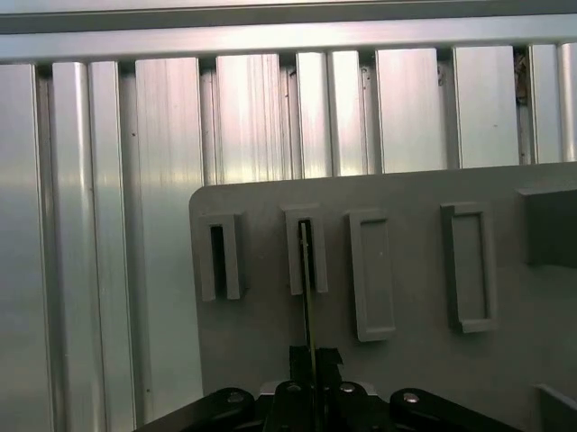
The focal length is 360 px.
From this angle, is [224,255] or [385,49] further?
[385,49]

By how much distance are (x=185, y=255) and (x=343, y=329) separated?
0.084 metres

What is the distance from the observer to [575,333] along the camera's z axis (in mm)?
171

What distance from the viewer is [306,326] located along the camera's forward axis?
0.156 metres

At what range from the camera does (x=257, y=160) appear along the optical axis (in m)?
0.176

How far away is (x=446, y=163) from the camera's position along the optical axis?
179mm

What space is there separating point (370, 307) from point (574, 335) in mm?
104

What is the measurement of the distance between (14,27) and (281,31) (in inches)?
5.14

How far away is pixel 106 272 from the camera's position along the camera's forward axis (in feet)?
0.571

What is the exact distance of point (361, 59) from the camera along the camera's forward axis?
0.590 feet

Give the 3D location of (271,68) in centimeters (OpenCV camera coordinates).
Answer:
(-0.8, -7.6, 17.6)

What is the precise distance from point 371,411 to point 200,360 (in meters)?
0.095

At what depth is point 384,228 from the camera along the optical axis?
0.532 ft

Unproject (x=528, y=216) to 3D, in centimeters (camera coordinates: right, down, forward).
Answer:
(11.2, -0.2, 16.3)

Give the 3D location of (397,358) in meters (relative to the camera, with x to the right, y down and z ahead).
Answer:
(0.052, 0.065, 0.169)

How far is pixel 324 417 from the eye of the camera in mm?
117

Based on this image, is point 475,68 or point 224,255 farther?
point 475,68

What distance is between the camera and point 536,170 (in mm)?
171

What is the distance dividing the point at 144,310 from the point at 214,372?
1.78 inches
